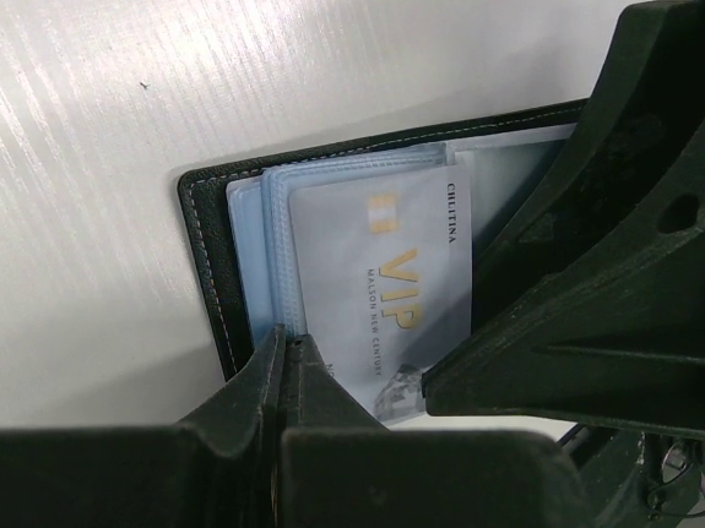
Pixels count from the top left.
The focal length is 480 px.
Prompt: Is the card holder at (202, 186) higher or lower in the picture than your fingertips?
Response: Higher.

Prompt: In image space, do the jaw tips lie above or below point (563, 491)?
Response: Above.

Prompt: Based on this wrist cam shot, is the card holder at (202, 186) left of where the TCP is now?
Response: Yes.

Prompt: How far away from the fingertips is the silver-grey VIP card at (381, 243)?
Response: Roughly 4.1 cm.

